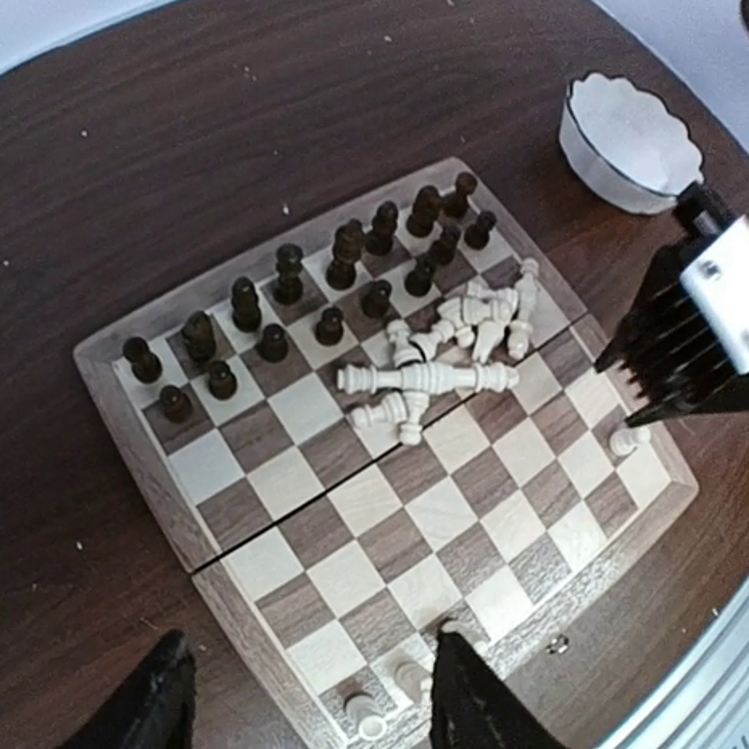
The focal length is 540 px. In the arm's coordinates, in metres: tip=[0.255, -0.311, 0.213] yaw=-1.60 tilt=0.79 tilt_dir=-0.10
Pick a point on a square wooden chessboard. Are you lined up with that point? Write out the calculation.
Square wooden chessboard: at (332, 540)
Spot straight below the gripper: (289, 607)
Offset right in the picture ≈ 0.021 m
Offset up in the picture ≈ 0.035 m
Picture right, in the arm's axes = (cos(yaw), sin(yaw)) = (cos(-1.60), sin(-1.60)) = (-0.029, -1.000)
Picture up, in the arm's axes = (-sin(yaw), cos(yaw)) = (1.000, -0.029)
Move = offset right * picture right + offset up * picture up = 0.021 * (-0.029, -1.000) + 0.035 * (1.000, -0.029) = (0.034, -0.022) m
New position = tip + move = (0.255, -0.311) + (0.034, -0.022) = (0.289, -0.333) m
Distance to move = sqrt(0.034^2 + (-0.022)^2) = 0.040 m
Lined up (within 0.02 m)? 0.040 >= 0.02, so no
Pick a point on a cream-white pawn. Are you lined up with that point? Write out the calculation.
Cream-white pawn: at (622, 450)
Spot straight below the gripper: (289, 607)
Offset right in the picture ≈ 0.198 m
Offset up in the picture ≈ 0.081 m
Picture right, in the arm's axes = (cos(yaw), sin(yaw)) = (cos(-1.60), sin(-1.60)) = (-0.029, -1.000)
Picture up, in the arm's axes = (-sin(yaw), cos(yaw)) = (1.000, -0.029)
Move = offset right * picture right + offset up * picture up = 0.198 * (-0.029, -1.000) + 0.081 * (1.000, -0.029) = (0.075, -0.200) m
New position = tip + move = (0.255, -0.311) + (0.075, -0.200) = (0.330, -0.511) m
Distance to move = sqrt(0.075^2 + (-0.200)^2) = 0.214 m
Lined up (within 0.02 m)? 0.214 >= 0.02, so no
